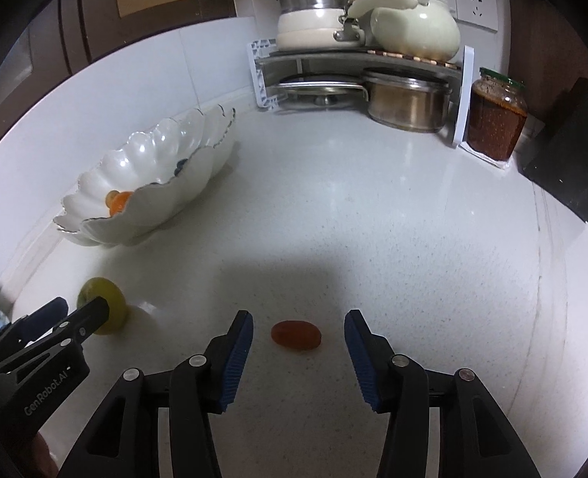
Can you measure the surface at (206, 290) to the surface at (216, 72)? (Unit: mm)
Around 462 mm, point to point.

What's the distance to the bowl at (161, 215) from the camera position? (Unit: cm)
Roughly 20.0 cm from the viewpoint.

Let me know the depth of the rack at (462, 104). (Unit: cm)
Depth: 22.3 cm.

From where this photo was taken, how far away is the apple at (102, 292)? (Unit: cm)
Close to 13.5 cm.

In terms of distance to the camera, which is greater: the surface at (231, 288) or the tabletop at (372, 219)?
The tabletop at (372, 219).

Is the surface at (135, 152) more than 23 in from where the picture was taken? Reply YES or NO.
NO.

